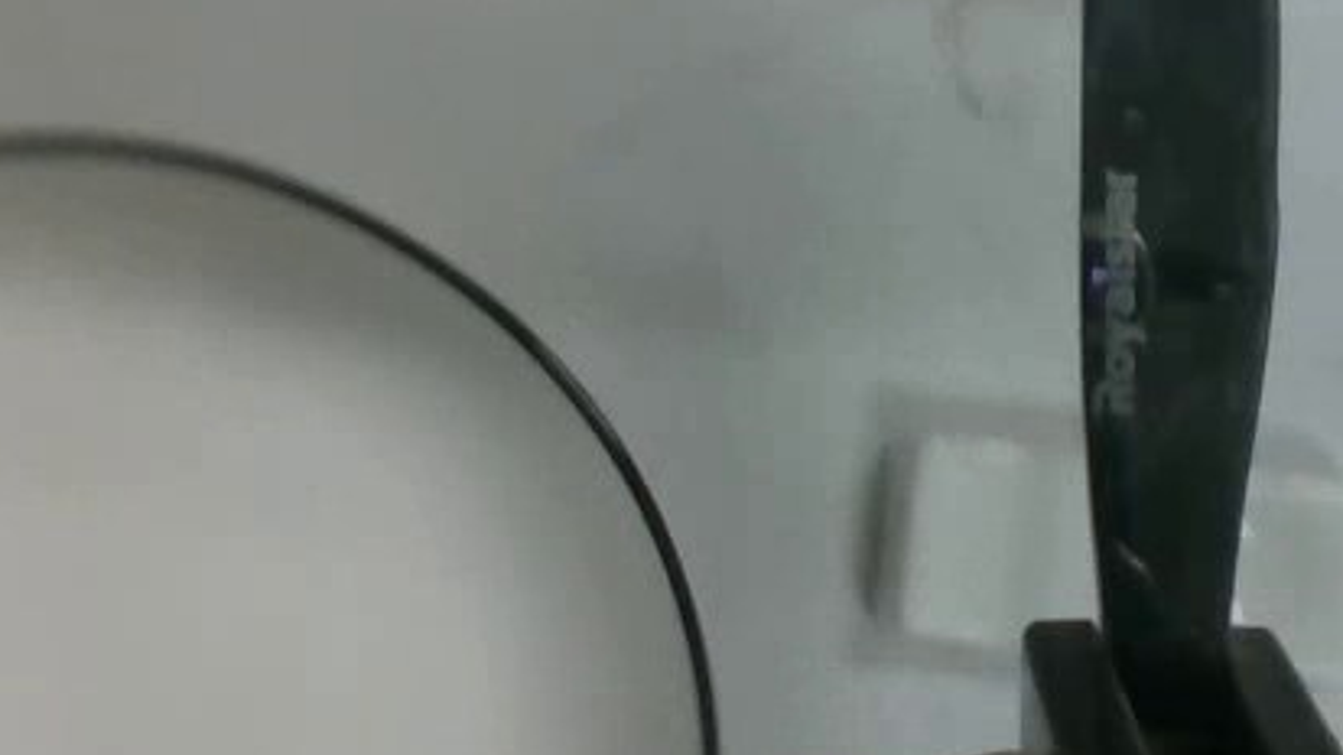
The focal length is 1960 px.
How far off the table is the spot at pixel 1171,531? The spot at pixel 1171,531 is 5.1 in above the table.
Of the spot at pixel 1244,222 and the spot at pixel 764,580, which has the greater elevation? The one that's higher is the spot at pixel 1244,222.
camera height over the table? The camera is 11.9 in above the table.
